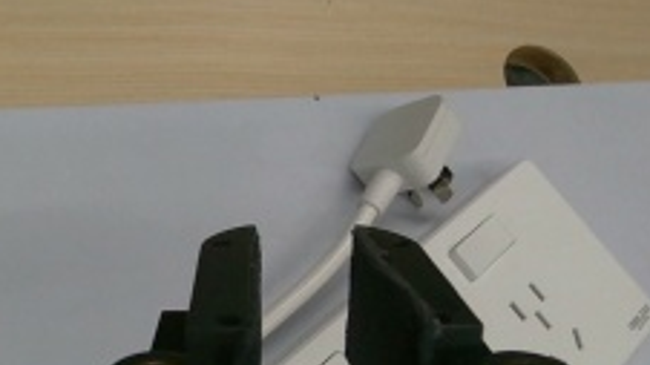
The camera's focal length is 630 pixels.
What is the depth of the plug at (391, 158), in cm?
24.5
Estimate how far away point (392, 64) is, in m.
0.31
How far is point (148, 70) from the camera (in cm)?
27.5
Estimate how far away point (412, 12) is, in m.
0.33
